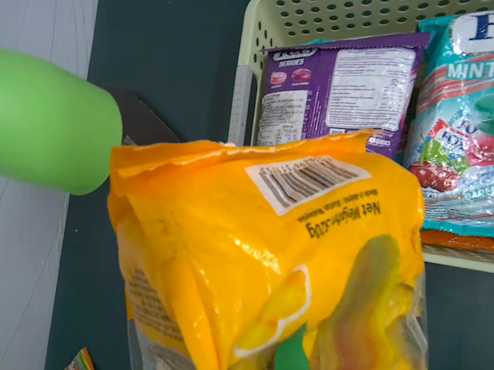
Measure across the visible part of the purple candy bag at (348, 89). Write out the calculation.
True span ≈ 12.9 cm
Edges: (261, 81), (410, 95)
Span in the image = √((410 - 261)² + (95 - 81)²) = 150 px
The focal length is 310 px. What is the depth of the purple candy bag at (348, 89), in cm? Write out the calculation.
Distance from the camera = focal length · true span / span in the image = 310 · 12.9 / 150 = 26.7 cm
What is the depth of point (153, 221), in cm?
8.8
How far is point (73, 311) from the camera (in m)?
0.495
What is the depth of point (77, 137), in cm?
20.4
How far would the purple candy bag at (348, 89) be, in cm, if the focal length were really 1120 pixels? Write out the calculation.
Distance from the camera = focal length · true span / span in the image = 1120 · 12.9 / 150 = 96.3 cm
